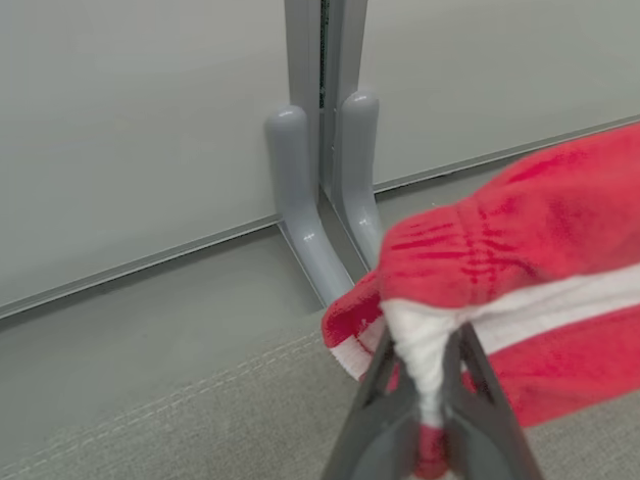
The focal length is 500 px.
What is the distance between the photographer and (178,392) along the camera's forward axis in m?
0.24

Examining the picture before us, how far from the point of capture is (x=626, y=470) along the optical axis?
0.20 metres

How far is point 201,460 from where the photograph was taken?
8.74 inches

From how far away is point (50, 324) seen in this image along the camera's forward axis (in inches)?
20.59

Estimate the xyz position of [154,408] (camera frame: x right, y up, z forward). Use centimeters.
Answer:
(-7.3, -7.6, 24.0)

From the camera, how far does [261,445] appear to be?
223 millimetres

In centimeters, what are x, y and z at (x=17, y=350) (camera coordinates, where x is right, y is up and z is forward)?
(-26.7, -10.2, 51.0)

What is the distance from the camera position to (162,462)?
0.22 m

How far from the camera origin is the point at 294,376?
243 millimetres

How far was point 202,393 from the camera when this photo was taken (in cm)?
24.2

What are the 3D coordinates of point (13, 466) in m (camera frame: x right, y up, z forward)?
(-0.126, -0.095, 0.229)

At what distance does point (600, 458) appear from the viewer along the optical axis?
20.8 centimetres
